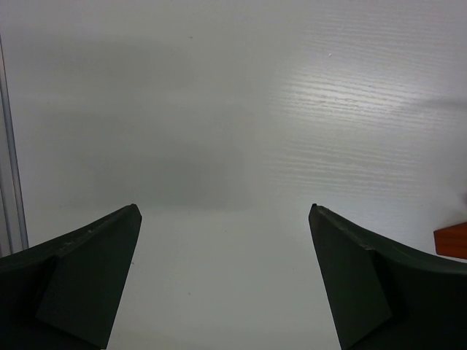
left/right distance from the fingertips to the reddish-brown block
(A) left 21.8cm (B) right 21.8cm
B
camera to the reddish-brown block distance pls
(A) 6.7cm (B) 28.0cm (C) 13.7cm
B
